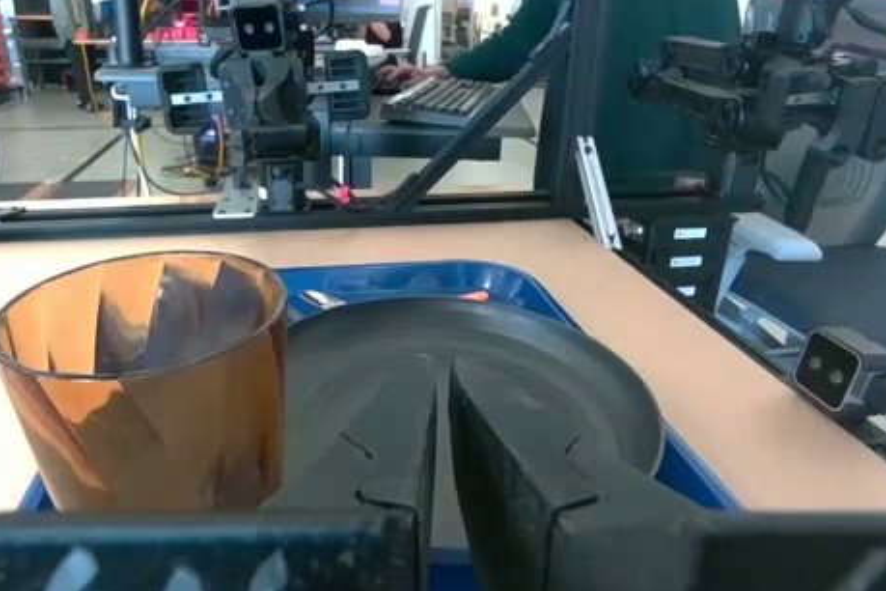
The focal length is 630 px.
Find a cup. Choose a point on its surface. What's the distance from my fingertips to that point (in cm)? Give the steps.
Where the fingertips would meet: at (443, 381), depth: about 11.0 cm
Cup: at (138, 344), depth: about 24.3 cm
Forward = object depth - fingertip depth = 24.3 - 11.0 = 13.3 cm
Right of the fingertips: about -10.6 cm
Down from the fingertips: about 0.9 cm
Straight-line distance = sqrt(forward^2 + right^2 + down^2) = sqrt(13.3^2 + (-10.6)^2 + 0.9^2) = 17.0 cm
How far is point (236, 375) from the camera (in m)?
0.195
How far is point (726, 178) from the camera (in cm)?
86.0
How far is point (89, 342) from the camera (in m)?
0.230
